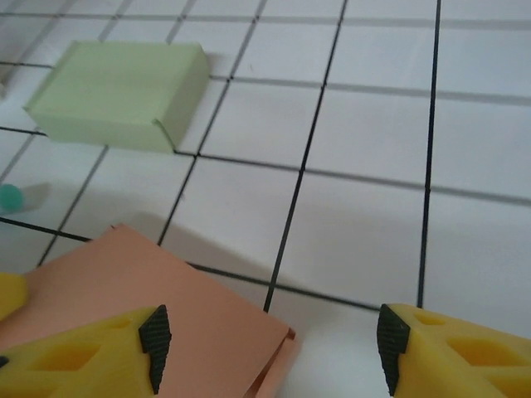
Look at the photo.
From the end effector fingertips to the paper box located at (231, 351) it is 10.4 cm.
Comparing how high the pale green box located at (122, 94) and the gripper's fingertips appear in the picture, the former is higher.
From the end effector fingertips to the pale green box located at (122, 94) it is 28.1 cm.
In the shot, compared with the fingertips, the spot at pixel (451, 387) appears lower.
